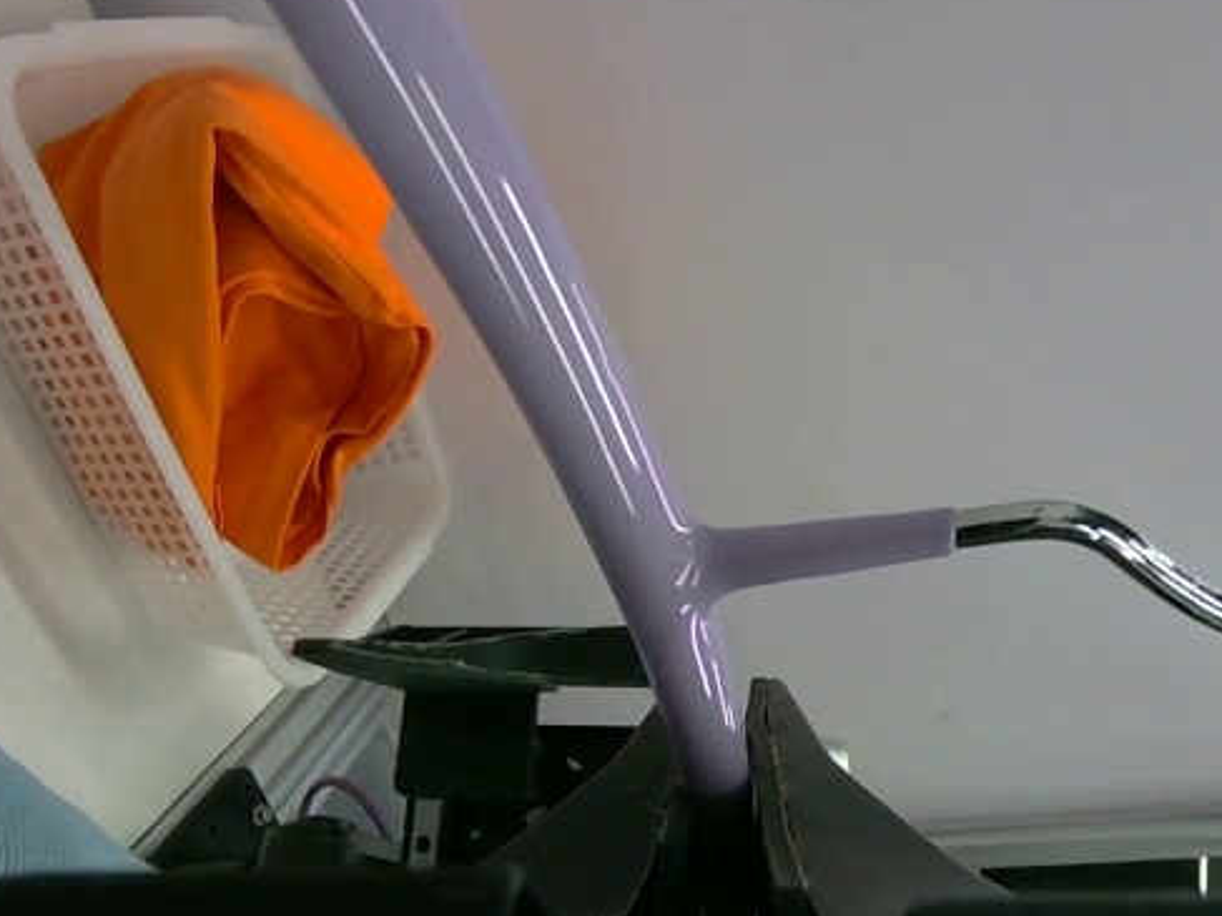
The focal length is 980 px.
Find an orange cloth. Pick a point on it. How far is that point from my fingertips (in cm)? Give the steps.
Where the fingertips would meet: at (726, 692), depth: about 14.9 cm
Orange cloth: at (224, 214), depth: about 45.8 cm
Forward = object depth - fingertip depth = 45.8 - 14.9 = 30.9 cm
Right of the fingertips: about -23.5 cm
Down from the fingertips: about -18.5 cm
Total distance = sqrt(forward^2 + right^2 + down^2) = sqrt(30.9^2 + (-23.5)^2 + (-18.5)^2) = 43.0 cm
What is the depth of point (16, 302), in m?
0.477
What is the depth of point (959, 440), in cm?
68.7
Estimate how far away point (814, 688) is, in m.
0.810
